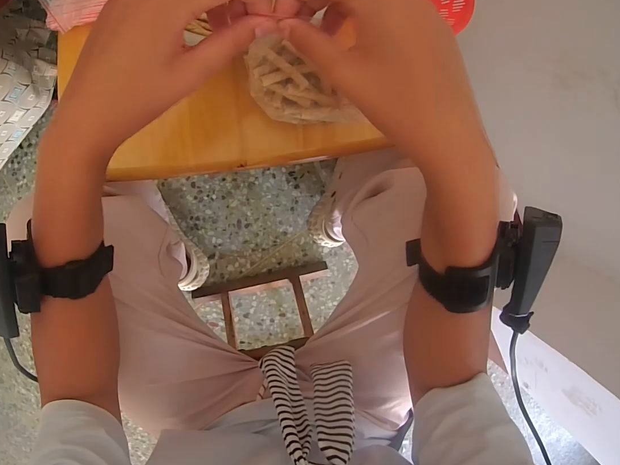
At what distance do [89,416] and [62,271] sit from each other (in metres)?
0.115

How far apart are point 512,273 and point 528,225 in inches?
1.35

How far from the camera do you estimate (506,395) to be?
1.103 m

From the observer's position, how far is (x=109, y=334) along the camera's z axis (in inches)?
9.12

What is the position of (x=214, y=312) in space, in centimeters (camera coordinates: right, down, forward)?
(-22.7, 19.7, 81.2)

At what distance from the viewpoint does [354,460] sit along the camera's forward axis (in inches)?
9.56

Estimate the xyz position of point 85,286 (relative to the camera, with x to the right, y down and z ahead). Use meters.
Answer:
(-0.138, 0.035, 0.184)

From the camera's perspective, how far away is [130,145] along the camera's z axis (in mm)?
319

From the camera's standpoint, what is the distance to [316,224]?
28.28 inches

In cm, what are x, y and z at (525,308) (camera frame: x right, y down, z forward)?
(15.4, 5.3, 20.9)

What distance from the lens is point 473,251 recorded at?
19.3cm

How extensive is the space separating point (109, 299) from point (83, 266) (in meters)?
0.059

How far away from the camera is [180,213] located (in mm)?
761

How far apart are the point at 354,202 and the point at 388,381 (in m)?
0.202

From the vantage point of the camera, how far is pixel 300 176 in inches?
30.98

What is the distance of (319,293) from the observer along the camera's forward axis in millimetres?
846
